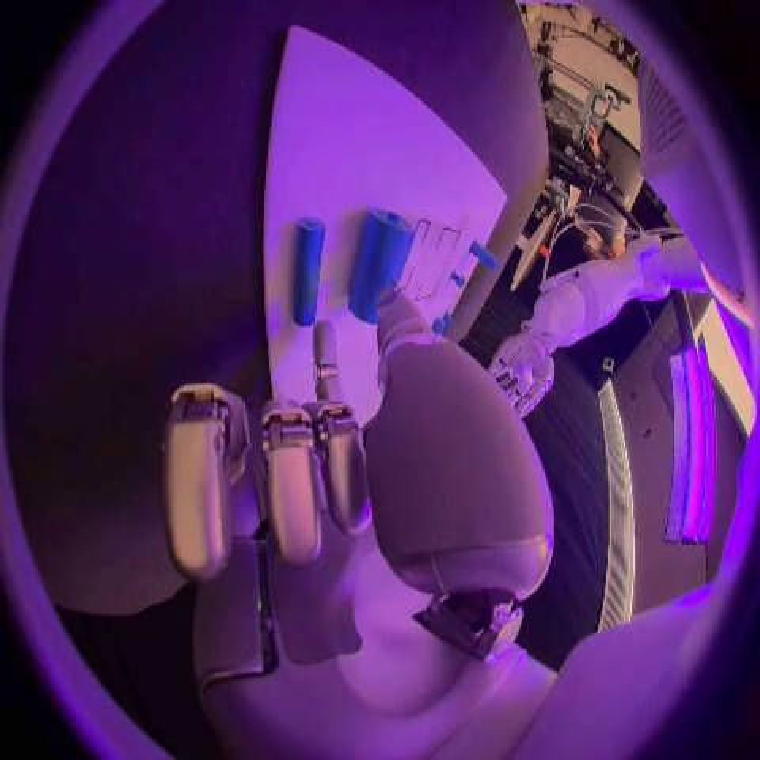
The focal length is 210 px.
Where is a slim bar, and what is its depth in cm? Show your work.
Pixel: (309, 269)
Opposite edges: (304, 325), (311, 221)
Span in the image = √((311 − 304)² + (325 − 221)²) = 104 px
Actual span ≈ 5.2 cm
Distance from the camera = focal length × actual span / span in the image = 210 × 5.2 / 104 = 10.5 cm
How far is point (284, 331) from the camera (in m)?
0.134
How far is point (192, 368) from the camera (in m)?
0.095
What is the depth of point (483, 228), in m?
0.277
